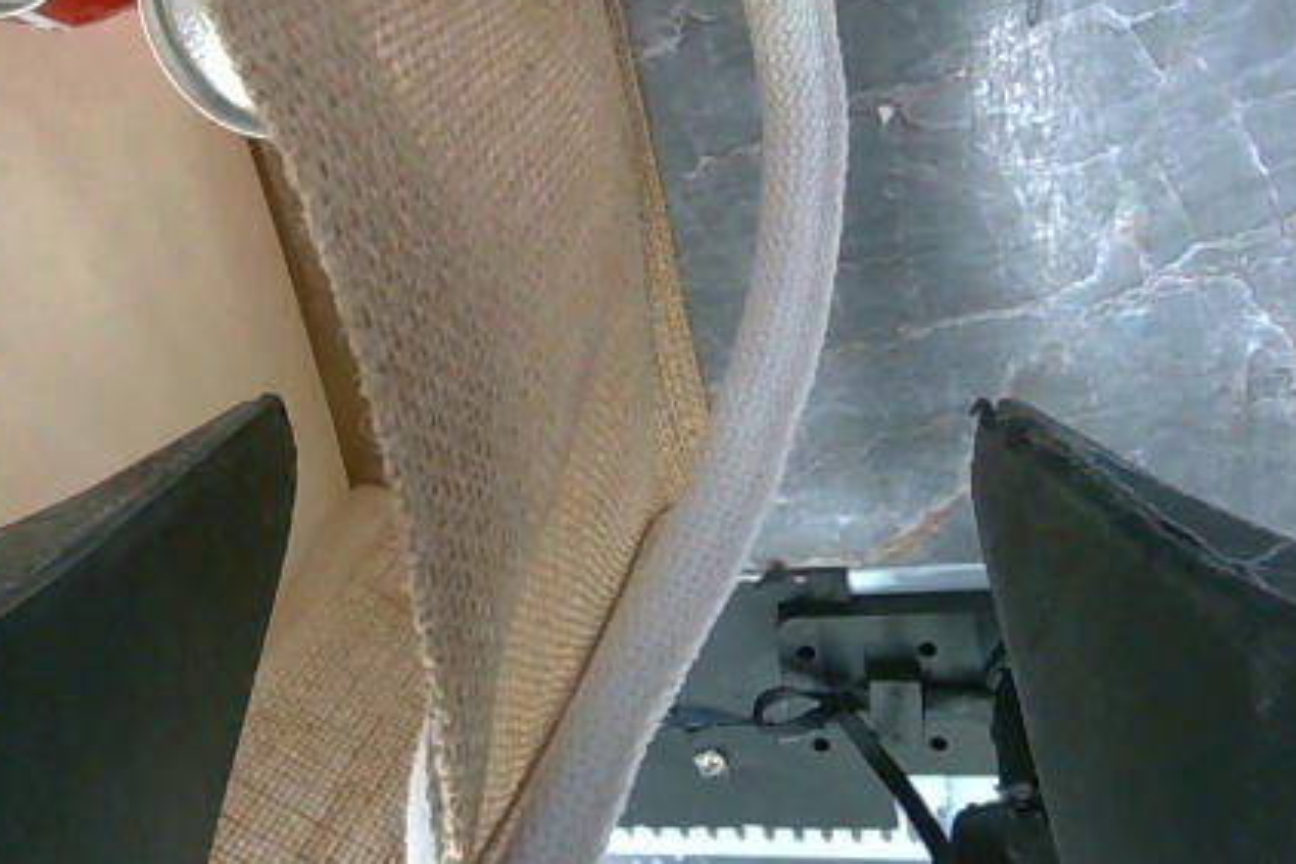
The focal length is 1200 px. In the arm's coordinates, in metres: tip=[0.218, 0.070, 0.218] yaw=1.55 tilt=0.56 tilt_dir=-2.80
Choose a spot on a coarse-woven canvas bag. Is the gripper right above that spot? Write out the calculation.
Coarse-woven canvas bag: pixel (402, 29)
Where the gripper would land: (788, 105)
Offset right in the image ≈ -0.025 m
Offset up in the image ≈ 0.050 m
Image right, in the arm's axes = (cos(yaw), sin(yaw)) = (cos(1.55), sin(1.55)) = (0.021, 1.000)
Image up, in the arm's axes = (-sin(yaw), cos(yaw)) = (-1.000, 0.021)
Move = offset right × image right + offset up × image up = -0.025 × (0.021, 1.000) + 0.050 × (-1.000, 0.021) = (-0.051, -0.024) m
Target = tip + move = (0.218, 0.070) + (-0.051, -0.024) = (0.167, 0.046) m
Distance to move = √((-0.051)² + (-0.024)²) = 0.056 m
Lined up (within 0.02 m)? 0.056 ≥ 0.02, so no
